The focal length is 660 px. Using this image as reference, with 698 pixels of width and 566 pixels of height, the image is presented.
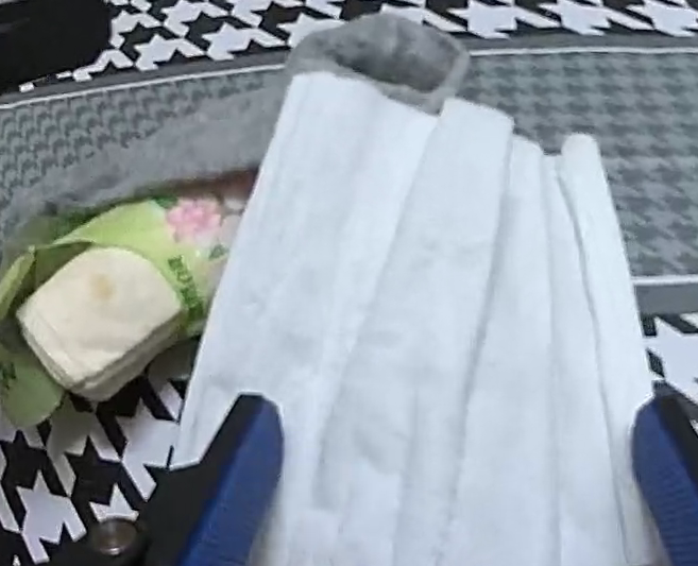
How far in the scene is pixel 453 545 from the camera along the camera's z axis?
0.112m

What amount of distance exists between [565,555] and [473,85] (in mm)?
152

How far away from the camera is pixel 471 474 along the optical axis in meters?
0.116

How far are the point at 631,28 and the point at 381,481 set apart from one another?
191 millimetres

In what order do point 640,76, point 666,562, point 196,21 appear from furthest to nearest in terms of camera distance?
1. point 196,21
2. point 640,76
3. point 666,562

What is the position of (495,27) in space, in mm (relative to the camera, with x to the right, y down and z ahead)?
(54, -97, 228)

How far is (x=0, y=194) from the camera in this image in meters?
0.225

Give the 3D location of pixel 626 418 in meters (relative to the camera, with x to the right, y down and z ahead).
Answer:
(0.054, 0.028, 0.119)

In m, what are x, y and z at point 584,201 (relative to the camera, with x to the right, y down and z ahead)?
(0.055, -0.019, 0.144)

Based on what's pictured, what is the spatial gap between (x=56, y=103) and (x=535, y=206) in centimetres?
21.9

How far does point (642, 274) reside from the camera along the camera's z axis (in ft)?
0.479

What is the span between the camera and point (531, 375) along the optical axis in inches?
4.81

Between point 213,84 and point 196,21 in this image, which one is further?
point 196,21

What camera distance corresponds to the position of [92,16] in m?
0.124

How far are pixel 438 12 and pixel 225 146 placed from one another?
133 mm

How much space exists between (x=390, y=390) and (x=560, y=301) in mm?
42

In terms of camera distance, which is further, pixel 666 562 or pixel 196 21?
pixel 196 21

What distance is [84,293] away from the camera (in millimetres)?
131

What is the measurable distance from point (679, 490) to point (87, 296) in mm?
117

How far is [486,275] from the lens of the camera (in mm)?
127

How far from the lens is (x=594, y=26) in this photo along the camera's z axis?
0.217m

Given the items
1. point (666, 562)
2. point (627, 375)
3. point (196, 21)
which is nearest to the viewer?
point (666, 562)

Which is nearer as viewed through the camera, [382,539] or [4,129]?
[382,539]
